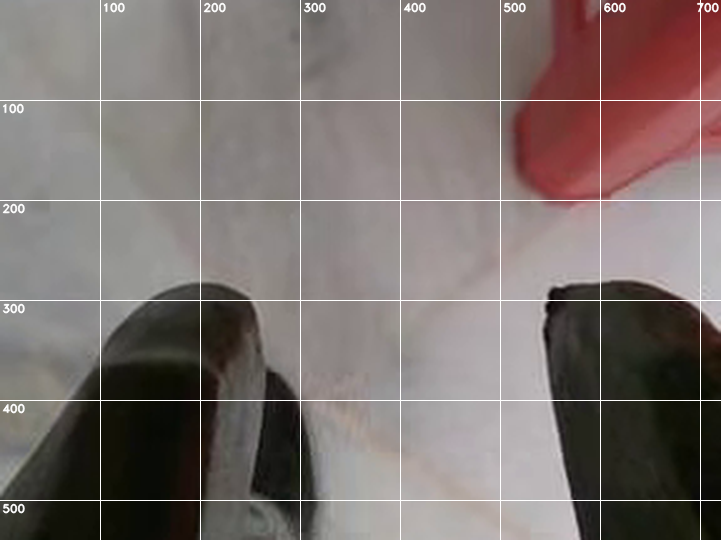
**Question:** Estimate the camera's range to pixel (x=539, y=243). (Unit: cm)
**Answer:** 64.4 cm

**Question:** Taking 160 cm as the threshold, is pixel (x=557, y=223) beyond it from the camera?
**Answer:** no

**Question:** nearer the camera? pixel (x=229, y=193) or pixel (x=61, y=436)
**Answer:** pixel (x=61, y=436)

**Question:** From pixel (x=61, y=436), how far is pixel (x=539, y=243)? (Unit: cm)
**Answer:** 58.5 cm

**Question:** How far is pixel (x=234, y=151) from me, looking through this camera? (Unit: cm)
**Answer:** 64.8 cm

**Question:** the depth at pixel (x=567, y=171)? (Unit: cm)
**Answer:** 58.3 cm

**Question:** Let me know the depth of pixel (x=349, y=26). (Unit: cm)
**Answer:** 65.1 cm

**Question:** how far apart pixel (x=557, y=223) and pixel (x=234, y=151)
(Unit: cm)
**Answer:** 21.2 cm

